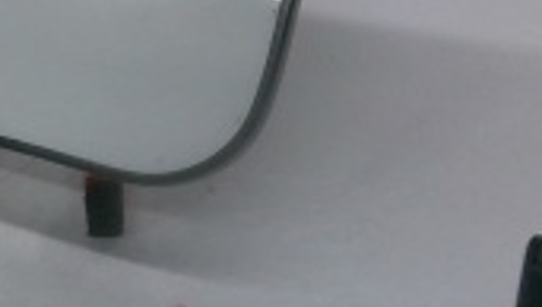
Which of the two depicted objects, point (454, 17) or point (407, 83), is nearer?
point (407, 83)

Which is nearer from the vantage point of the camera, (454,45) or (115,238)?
(115,238)

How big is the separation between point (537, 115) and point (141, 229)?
0.490 feet

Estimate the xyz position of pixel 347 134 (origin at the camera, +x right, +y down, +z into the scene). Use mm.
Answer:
(25, -6, 246)

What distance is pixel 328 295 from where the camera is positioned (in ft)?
0.612

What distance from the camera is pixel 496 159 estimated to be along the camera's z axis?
0.242m

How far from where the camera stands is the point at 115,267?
186 millimetres

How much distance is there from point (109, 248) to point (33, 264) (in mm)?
22

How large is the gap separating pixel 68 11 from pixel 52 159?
0.040 meters

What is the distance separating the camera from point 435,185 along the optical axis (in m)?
0.228

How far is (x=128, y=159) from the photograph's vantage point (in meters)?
0.179

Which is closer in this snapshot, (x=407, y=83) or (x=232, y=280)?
(x=232, y=280)

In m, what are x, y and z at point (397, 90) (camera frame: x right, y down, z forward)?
(0.045, -0.023, 0.271)

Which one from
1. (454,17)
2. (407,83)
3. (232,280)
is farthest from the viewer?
(454,17)

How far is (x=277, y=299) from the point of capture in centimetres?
18.4

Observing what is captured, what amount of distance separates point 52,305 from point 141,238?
1.34 inches

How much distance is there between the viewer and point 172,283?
184 mm

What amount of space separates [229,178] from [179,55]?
55mm

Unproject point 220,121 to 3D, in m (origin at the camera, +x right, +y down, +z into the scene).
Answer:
(-0.013, -0.008, 0.176)

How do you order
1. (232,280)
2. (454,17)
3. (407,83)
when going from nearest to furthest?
(232,280) < (407,83) < (454,17)

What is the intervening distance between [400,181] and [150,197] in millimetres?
79

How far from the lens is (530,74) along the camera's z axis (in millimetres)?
288

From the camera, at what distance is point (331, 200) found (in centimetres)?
21.8
